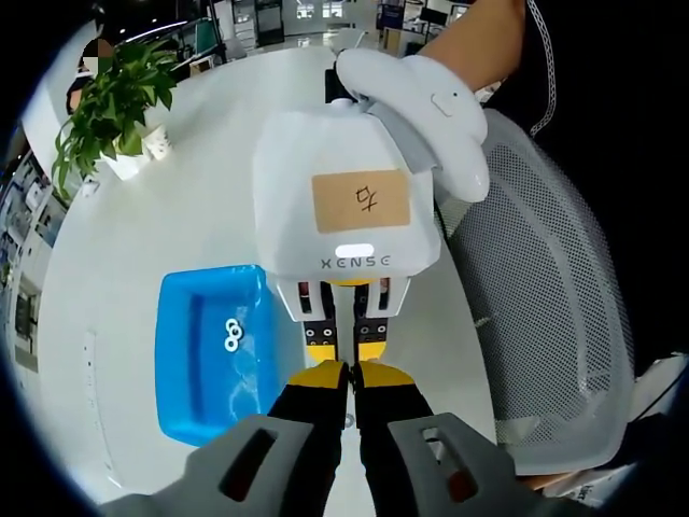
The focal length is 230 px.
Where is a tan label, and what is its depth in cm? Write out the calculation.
Location: (367, 198)
Edge pixels: (314, 204), (408, 196)
Apparent size = sqrt((408 - 314)^2 + (204 - 196)^2) = 94 px
True size: about 2.4 cm
Distance = focal length * true size / apparent size = 230 * 2.4 / 94 = 5.9 cm
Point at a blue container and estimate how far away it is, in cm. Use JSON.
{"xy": [216, 376], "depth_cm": 18.3}
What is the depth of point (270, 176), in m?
0.060
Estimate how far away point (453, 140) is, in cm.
5.0
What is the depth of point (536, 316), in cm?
18.0
